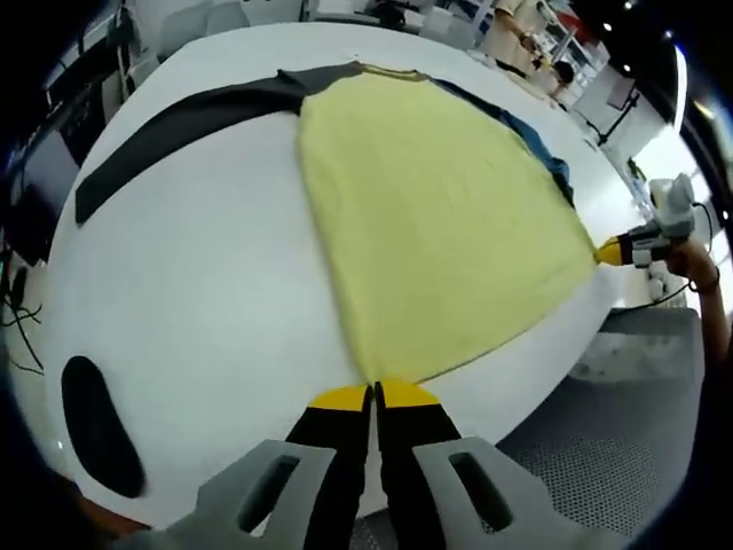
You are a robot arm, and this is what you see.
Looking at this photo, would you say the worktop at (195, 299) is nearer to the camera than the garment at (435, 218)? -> Yep.
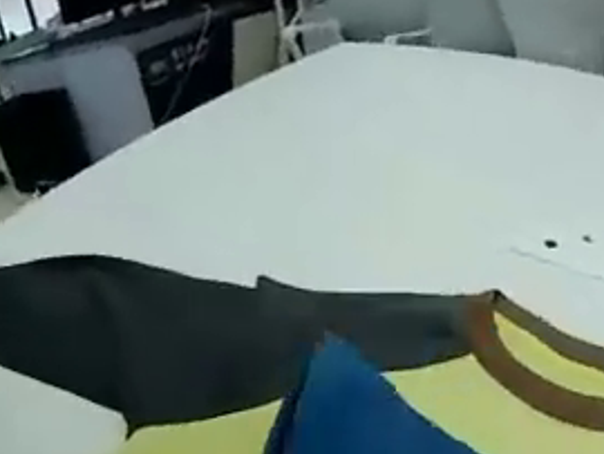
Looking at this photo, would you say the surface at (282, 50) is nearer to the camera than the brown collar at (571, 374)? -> Nope.
